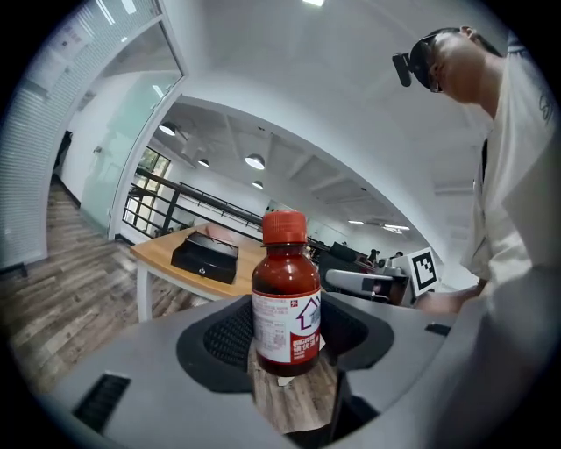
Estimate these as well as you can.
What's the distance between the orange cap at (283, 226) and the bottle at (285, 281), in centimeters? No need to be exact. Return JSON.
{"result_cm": 4}
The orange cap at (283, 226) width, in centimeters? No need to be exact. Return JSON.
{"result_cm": 3}
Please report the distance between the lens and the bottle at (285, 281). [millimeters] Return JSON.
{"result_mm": 83}
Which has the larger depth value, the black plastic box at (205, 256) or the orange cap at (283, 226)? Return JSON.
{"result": "black plastic box"}
